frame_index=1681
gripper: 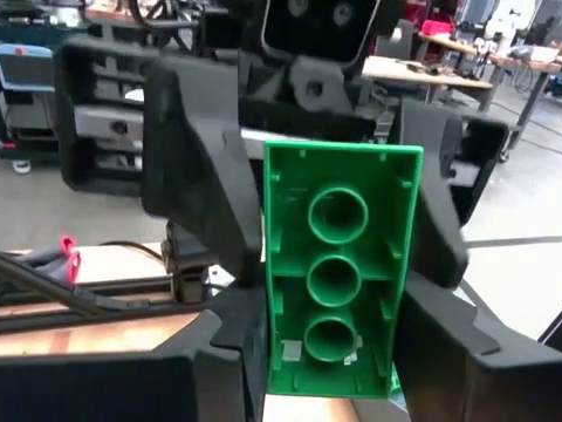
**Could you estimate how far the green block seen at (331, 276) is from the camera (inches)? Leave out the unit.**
3.7

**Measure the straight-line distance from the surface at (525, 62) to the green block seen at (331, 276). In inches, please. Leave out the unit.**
155.8

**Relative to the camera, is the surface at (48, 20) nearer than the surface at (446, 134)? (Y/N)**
N

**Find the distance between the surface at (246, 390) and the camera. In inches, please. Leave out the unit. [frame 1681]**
2.6

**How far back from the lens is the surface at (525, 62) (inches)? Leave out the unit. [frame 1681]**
125.6

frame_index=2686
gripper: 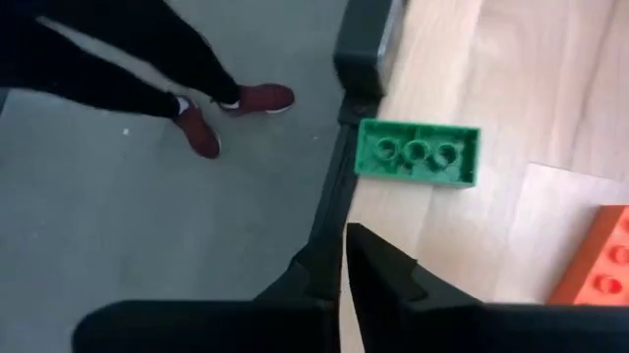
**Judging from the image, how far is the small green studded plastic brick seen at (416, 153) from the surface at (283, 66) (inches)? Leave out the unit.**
40.0

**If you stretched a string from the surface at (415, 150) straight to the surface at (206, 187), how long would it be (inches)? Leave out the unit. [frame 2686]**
40.4

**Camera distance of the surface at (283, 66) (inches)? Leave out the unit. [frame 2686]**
43.5

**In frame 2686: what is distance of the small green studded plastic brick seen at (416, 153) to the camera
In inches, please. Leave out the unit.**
7.0

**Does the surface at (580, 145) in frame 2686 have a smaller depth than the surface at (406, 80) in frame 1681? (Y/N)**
Y

